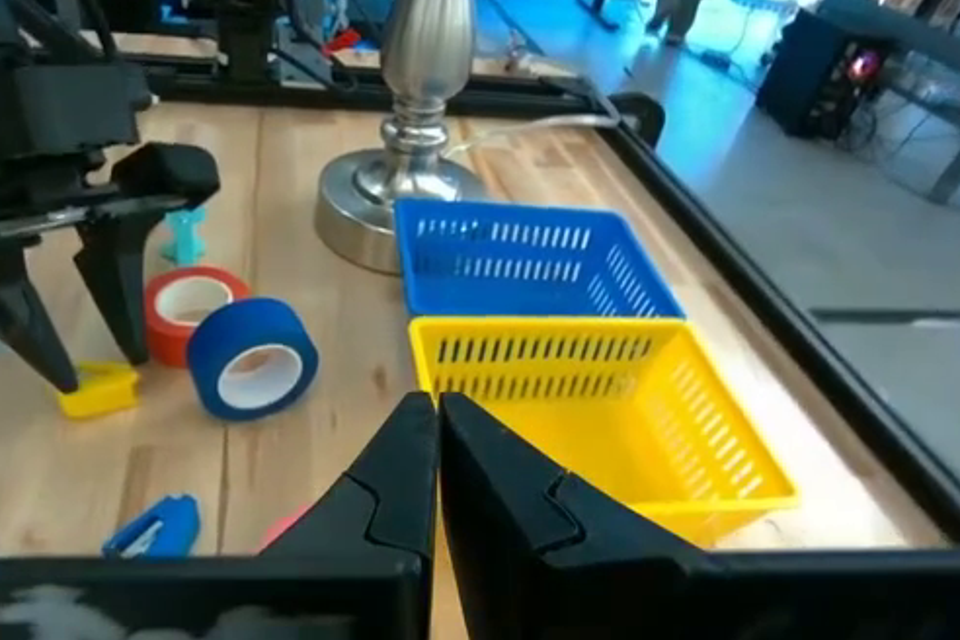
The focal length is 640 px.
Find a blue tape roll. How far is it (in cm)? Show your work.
Location: (250, 332)
Edges: (194, 378), (308, 337)
Span in the image = √((308 - 194)² + (378 - 337)²) = 121 px
Actual span ≈ 5.6 cm
Depth = focal length · actual span / span in the image = 640 · 5.6 / 121 = 29.6 cm
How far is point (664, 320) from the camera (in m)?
0.34
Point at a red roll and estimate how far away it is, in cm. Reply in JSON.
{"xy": [190, 291], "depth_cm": 37.1}
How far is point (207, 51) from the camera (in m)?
0.68
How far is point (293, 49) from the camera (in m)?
0.64
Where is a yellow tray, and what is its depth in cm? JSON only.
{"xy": [601, 387], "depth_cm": 35.6}
